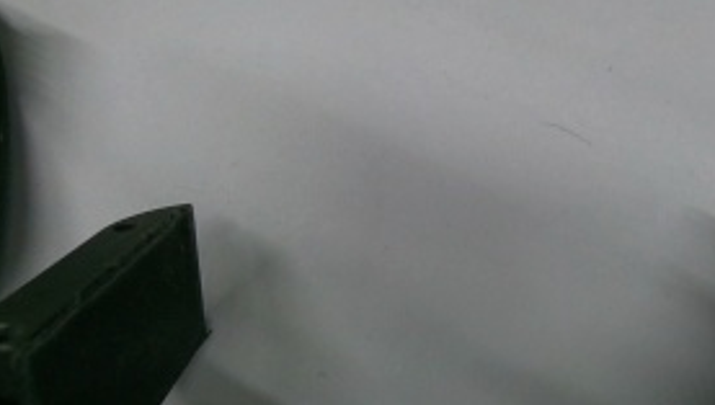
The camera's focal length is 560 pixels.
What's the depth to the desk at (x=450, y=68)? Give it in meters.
0.124m

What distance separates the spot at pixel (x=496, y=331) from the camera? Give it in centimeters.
10.1cm

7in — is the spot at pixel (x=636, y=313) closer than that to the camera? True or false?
true

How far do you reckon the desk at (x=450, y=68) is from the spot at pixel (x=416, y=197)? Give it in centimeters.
3.3cm

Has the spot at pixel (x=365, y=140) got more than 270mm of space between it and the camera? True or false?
false

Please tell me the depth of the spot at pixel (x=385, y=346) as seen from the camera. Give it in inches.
4.0in

